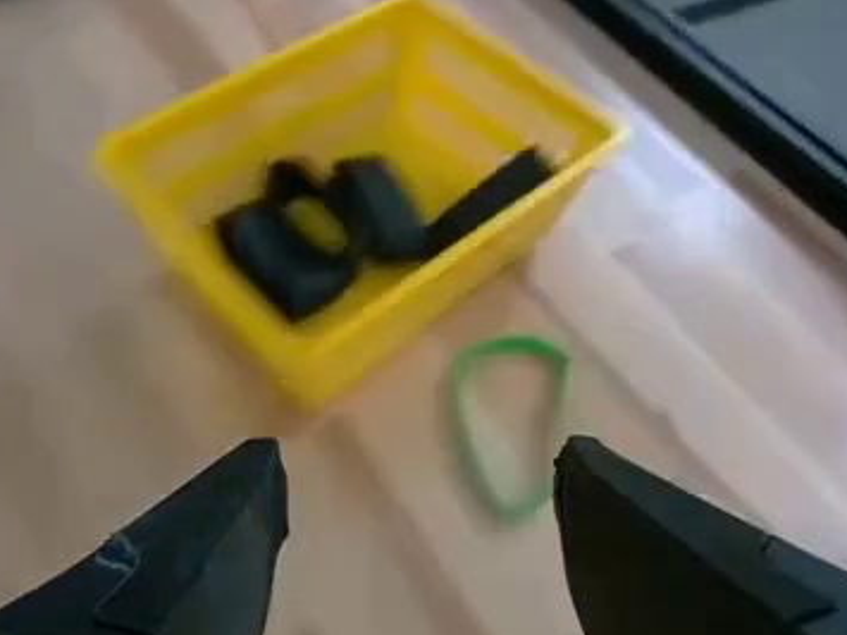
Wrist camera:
The distance separating the yellow basket at [406, 89] from the fingertips is 0.26 m.
